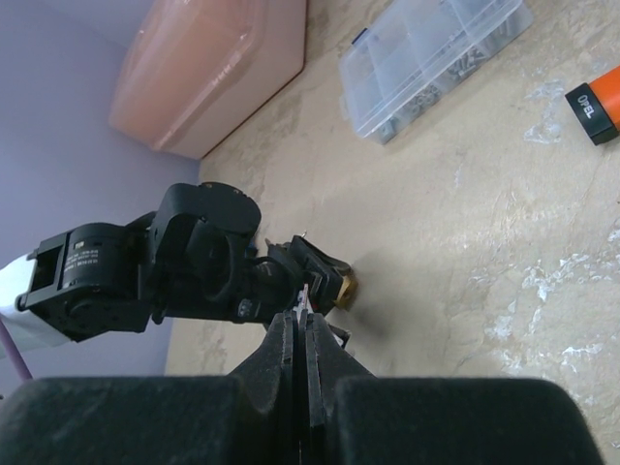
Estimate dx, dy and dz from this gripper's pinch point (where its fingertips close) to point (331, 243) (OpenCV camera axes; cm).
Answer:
(3.0, -1.4, 38.1)

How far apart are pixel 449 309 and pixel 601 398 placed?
0.423 ft

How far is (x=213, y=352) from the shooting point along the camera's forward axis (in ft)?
2.304

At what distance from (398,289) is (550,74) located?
235 millimetres

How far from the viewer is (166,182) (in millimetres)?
952

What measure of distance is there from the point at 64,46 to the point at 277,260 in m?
0.794

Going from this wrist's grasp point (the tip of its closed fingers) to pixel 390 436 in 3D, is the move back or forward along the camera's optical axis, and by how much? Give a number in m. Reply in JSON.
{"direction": "back", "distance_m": 0.117}

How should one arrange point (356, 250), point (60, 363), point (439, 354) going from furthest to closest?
point (60, 363) > point (356, 250) > point (439, 354)

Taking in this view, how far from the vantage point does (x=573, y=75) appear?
1.121 feet

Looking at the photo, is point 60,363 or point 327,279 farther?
point 60,363

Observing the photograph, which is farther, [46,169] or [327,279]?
[46,169]

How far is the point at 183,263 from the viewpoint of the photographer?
0.311 metres

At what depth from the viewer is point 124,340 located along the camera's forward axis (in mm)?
837

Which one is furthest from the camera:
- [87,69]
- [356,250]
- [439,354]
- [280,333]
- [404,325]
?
[87,69]

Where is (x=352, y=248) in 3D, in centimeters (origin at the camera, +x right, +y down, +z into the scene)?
(5.0, 1.9, 49.8)

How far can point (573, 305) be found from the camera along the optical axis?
0.975ft

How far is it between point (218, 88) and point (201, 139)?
19.1cm

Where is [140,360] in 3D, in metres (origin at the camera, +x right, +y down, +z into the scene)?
(-0.345, 0.262, 0.849)

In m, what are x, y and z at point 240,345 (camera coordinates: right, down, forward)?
(-0.106, 0.173, 0.640)

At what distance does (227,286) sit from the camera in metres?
0.330

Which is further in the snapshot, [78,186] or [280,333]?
[78,186]

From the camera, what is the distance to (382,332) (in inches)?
16.87

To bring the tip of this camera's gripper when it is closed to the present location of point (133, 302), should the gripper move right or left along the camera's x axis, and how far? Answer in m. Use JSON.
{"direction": "left", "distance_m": 0.125}

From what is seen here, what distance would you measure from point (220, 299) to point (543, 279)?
25.2 centimetres

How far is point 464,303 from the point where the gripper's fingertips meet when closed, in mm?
259

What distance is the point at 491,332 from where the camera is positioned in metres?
0.340

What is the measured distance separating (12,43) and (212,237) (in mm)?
820
